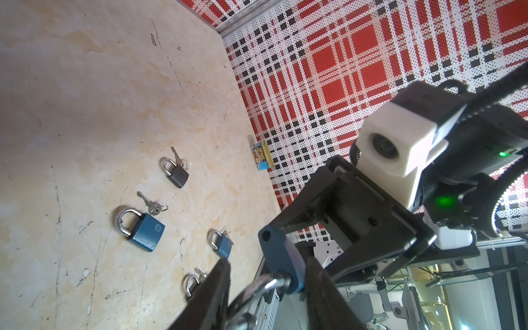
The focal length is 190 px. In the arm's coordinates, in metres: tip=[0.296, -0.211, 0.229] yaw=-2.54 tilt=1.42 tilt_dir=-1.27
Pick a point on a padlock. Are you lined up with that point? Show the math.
Padlock: at (147, 230)
Spot straight below the gripper: (48, 312)
Offset right in the image ≈ 0.046 m
Offset up in the image ≈ 0.088 m
Image right, in the arm's axes = (cos(yaw), sin(yaw)) = (cos(-2.54), sin(-2.54)) = (-0.824, -0.566)
Image up, in the arm's axes = (-sin(yaw), cos(yaw)) = (0.566, -0.824)
Move = offset right × image right + offset up × image up = 0.046 × (-0.824, -0.566) + 0.088 × (0.566, -0.824) = (0.012, -0.099) m
Target = tip + move = (0.296, -0.211) + (0.012, -0.099) = (0.308, -0.310) m
Length of the move = √(0.012² + (-0.099)²) = 0.100 m
Lined up (within 0.02 m)? 0.100 ≥ 0.02, so no
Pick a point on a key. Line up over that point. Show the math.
Key: at (154, 206)
Spot straight below the gripper: (48, 312)
Offset right in the image ≈ 0.046 m
Offset up in the image ≈ 0.126 m
Image right, in the arm's axes = (cos(yaw), sin(yaw)) = (cos(-2.54), sin(-2.54)) = (-0.824, -0.566)
Image up, in the arm's axes = (-sin(yaw), cos(yaw)) = (0.566, -0.824)
Move = offset right × image right + offset up × image up = 0.046 × (-0.824, -0.566) + 0.126 × (0.566, -0.824) = (0.033, -0.130) m
Target = tip + move = (0.296, -0.211) + (0.033, -0.130) = (0.329, -0.341) m
Length of the move = √(0.033² + (-0.130)²) = 0.134 m
Already lined up (within 0.02 m)? 0.134 ≥ 0.02, so no
